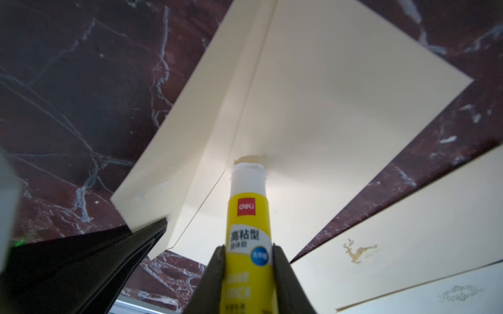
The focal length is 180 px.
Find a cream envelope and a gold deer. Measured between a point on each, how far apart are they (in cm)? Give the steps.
Cream envelope: at (350, 88), depth ≈ 9.7 cm
Gold deer: at (355, 256), depth ≈ 15.6 cm
Difference in the image plane ≈ 12.4 cm
Depth difference = 15.6 - 9.7 = 5.9 cm
Distance = √(difference in the image plane² + depth difference²) = √(12.4² + 5.9²) = 13.7 cm
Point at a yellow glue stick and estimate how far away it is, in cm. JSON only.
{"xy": [249, 286], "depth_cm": 7.0}
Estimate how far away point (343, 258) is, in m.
0.16
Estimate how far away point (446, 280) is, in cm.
15.9
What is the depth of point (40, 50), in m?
0.10
